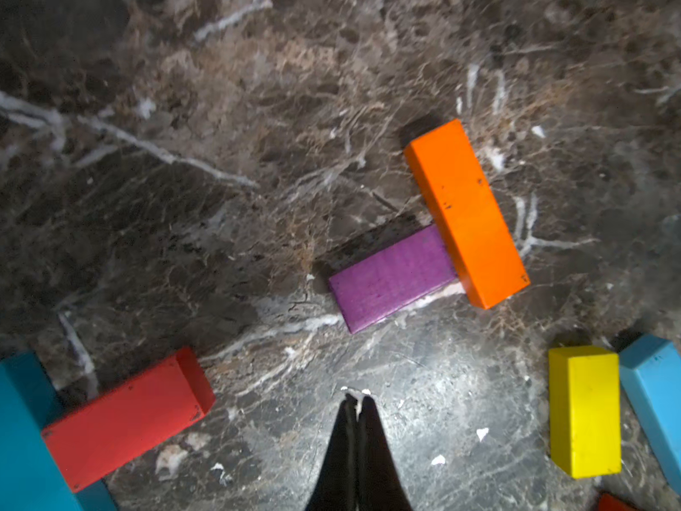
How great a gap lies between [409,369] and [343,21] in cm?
17.7

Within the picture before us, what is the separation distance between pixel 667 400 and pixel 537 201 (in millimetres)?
126

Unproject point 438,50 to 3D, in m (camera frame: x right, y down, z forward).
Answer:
(0.054, -0.106, 0.153)

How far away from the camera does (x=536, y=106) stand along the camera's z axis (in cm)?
15.9

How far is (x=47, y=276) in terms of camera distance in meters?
0.139

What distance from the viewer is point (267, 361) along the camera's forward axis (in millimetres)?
149

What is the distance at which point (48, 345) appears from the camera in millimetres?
140

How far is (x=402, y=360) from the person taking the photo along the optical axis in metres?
0.155

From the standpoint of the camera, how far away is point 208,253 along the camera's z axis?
0.477 ft

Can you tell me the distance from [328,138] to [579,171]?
147 millimetres

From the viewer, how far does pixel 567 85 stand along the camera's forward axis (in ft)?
0.526

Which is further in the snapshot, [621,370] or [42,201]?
[621,370]

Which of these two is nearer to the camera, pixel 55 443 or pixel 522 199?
pixel 55 443

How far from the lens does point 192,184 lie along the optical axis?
0.144 metres

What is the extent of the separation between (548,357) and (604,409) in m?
0.033

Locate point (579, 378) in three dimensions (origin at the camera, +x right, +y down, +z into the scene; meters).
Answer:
(0.128, 0.061, 0.149)

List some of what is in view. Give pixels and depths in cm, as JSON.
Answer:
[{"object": "purple bar", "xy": [390, 275], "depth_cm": 13.9}, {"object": "orange bar", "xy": [466, 211], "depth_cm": 14.1}, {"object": "red bar", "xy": [128, 418], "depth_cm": 12.9}]
